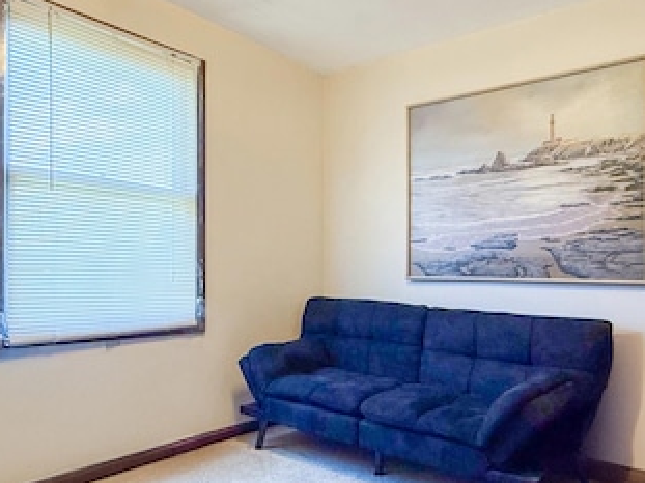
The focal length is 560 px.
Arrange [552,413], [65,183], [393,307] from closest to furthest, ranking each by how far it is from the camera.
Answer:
[552,413]
[65,183]
[393,307]

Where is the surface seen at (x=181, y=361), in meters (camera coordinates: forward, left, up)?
(3.40, 0.85, -0.75)

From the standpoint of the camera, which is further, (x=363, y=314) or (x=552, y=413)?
(x=363, y=314)

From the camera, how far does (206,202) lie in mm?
3579

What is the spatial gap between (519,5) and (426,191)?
3.94ft

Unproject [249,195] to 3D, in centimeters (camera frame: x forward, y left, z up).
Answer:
(385, 48, 29)

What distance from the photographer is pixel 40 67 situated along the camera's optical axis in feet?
9.40

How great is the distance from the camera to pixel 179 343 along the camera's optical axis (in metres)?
3.40

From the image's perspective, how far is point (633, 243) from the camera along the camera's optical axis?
9.23 feet

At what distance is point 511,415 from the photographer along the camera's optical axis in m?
2.31

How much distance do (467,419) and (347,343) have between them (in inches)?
49.6

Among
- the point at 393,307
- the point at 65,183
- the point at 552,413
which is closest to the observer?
the point at 552,413

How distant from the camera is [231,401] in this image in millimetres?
3655

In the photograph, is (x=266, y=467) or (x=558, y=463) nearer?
(x=558, y=463)

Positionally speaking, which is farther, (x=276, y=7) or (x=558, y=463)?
(x=276, y=7)

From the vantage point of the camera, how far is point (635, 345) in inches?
110

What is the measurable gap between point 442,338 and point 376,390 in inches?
20.8

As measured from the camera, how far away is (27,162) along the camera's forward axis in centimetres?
279

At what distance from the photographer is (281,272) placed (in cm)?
403

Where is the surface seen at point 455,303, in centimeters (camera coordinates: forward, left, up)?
(354, -87, -42)

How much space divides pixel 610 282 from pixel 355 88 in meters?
2.29

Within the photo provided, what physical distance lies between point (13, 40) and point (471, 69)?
2.52m

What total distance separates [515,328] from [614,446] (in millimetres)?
820
